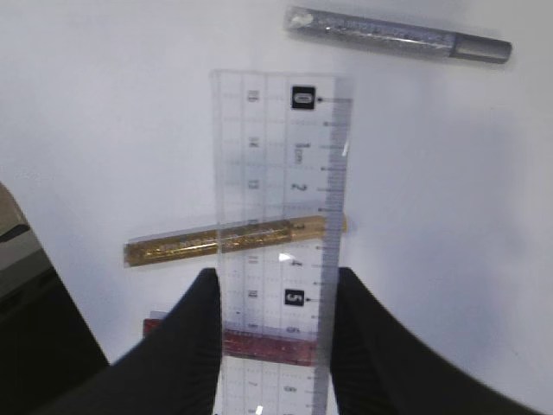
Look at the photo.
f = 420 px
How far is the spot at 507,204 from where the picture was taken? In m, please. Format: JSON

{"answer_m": 0.253}

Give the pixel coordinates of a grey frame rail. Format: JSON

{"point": null}

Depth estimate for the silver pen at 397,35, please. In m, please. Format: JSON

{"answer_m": 0.245}

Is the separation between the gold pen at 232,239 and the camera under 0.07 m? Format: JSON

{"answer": false}

